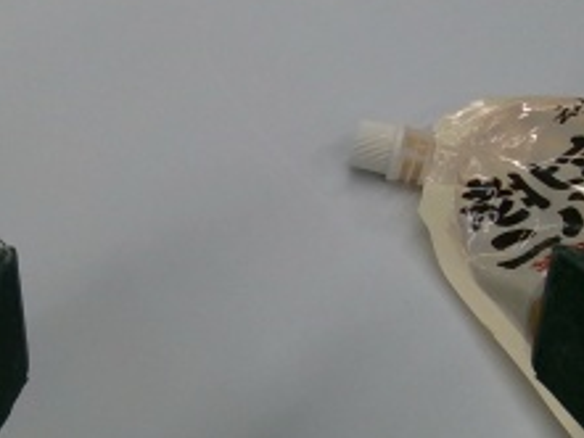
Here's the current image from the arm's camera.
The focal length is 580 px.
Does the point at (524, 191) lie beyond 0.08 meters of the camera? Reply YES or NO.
YES

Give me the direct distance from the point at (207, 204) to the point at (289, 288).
0.048 meters

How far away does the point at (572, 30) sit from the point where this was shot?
0.269 meters

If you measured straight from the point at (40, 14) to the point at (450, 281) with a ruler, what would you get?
0.254 meters

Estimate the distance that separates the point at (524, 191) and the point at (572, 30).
0.109 meters

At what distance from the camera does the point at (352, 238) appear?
0.199 meters

